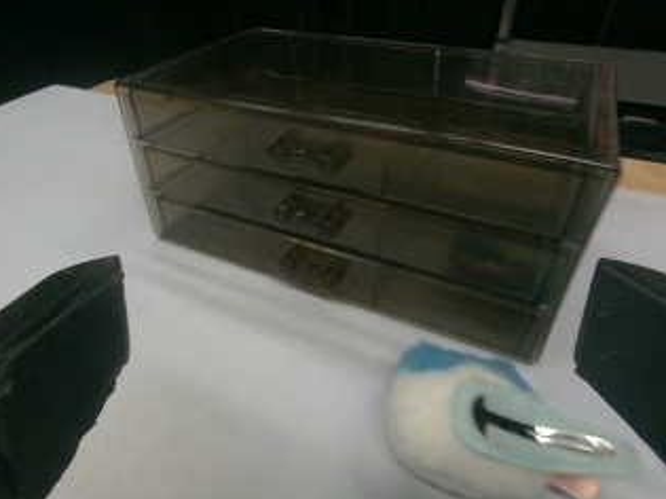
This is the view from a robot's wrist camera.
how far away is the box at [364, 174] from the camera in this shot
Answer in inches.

Approximately 8.0 inches.

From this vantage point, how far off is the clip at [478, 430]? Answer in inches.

Approximately 6.3 inches.

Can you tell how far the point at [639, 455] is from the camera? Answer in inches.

Approximately 7.4 inches.

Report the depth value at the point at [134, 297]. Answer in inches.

Approximately 10.1 inches.

